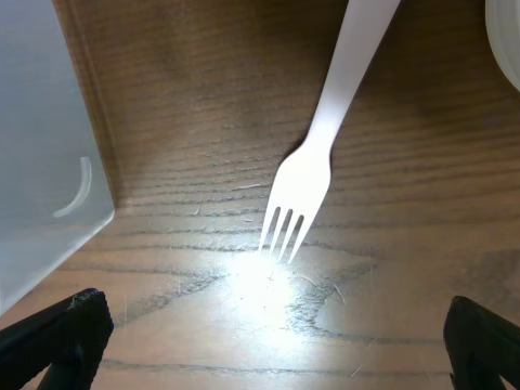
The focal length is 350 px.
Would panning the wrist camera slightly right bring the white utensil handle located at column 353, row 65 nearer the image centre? yes
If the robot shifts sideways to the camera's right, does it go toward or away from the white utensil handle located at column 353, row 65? toward
